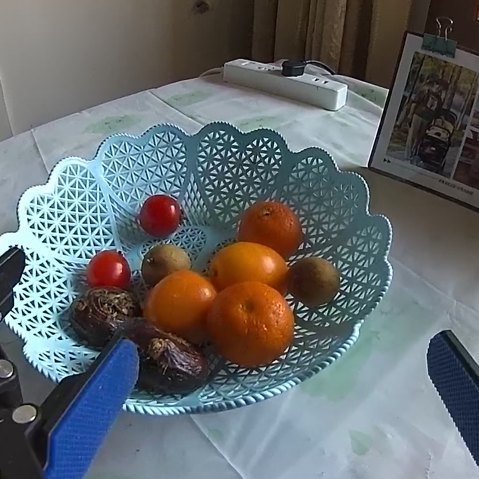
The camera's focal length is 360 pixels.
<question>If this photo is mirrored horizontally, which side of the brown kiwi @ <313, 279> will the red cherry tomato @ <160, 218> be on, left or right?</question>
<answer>right</answer>
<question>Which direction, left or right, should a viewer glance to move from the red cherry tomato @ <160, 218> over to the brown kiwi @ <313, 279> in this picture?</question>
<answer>right</answer>
